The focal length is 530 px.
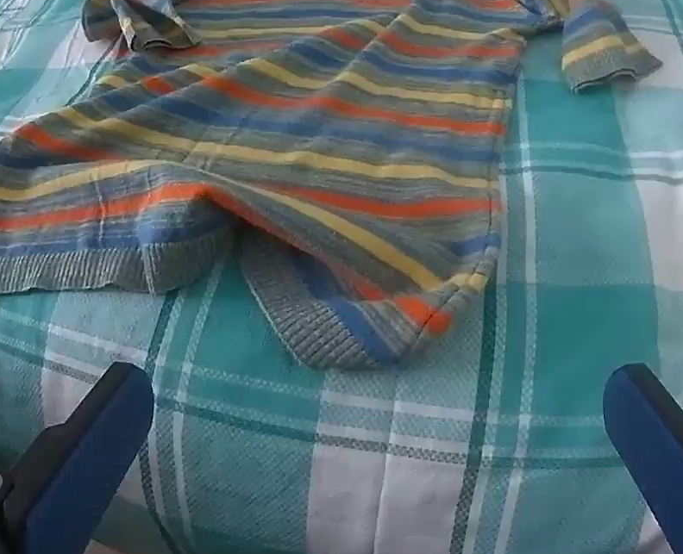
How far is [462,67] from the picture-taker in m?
0.357

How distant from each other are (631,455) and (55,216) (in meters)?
0.348

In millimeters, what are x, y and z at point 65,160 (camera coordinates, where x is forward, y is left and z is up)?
(339, 200, 78)

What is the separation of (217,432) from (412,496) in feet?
0.336

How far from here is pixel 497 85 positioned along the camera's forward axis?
346 mm

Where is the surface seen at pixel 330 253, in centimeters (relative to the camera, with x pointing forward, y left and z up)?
(26.7, 0.5, 1.2)

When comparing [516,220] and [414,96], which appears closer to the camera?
[516,220]

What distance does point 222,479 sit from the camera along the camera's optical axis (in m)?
0.260

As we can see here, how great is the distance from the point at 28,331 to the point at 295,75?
255 millimetres

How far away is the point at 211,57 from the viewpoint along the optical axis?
396 mm

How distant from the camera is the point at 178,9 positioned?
0.435 metres

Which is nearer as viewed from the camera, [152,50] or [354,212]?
[354,212]

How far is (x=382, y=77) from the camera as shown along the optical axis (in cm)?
36.0

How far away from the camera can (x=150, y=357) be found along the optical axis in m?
0.275

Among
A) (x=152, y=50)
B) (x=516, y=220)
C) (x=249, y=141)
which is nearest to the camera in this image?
(x=516, y=220)

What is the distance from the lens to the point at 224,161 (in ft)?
1.080

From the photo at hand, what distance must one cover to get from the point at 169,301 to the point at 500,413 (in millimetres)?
185

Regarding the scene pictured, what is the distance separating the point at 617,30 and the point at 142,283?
0.397 meters

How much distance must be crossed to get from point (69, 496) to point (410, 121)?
30.9cm

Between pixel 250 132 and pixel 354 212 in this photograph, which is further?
pixel 250 132

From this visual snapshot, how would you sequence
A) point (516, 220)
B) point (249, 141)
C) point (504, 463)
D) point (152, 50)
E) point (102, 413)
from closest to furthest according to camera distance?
point (102, 413) < point (504, 463) < point (516, 220) < point (249, 141) < point (152, 50)

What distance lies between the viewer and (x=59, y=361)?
283mm

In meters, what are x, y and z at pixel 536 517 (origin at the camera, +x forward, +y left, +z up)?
(0.230, -0.093, -0.121)
